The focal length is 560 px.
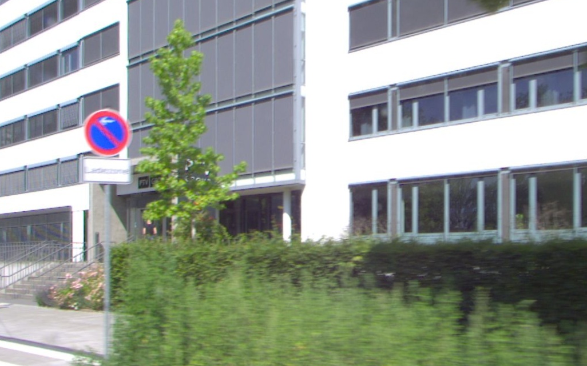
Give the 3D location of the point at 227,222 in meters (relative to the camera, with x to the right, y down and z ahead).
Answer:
(-3.01, 1.80, 26.44)

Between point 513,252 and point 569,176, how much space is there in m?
11.8

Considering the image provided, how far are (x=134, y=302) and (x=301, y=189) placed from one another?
1492cm

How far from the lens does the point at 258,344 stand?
556cm

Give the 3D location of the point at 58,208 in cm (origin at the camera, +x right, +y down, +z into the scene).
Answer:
(-1353, 152, 3357)

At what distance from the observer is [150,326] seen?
683 centimetres

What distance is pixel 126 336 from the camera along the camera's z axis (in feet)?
21.7

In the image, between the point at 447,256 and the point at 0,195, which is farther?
the point at 0,195

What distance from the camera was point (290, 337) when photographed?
19.3 ft

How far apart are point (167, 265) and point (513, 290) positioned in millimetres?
8387

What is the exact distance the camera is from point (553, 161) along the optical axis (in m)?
15.6

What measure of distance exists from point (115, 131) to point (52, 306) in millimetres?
14875

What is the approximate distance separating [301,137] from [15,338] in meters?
13.4

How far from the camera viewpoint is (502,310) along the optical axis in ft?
27.4

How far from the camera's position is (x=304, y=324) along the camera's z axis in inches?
209

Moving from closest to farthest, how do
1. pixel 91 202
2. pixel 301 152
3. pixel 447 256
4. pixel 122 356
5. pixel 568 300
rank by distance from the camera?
pixel 122 356
pixel 568 300
pixel 447 256
pixel 301 152
pixel 91 202

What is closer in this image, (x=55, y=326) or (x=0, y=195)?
(x=55, y=326)

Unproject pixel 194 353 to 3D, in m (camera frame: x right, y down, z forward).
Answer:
(-1.03, 1.71, 5.79)

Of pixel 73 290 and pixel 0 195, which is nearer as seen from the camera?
pixel 73 290

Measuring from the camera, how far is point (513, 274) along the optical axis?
8228 millimetres

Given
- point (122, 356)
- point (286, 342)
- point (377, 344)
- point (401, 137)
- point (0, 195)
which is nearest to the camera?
point (377, 344)

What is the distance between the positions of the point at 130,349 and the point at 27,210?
1319 inches

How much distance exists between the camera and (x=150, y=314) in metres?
6.87
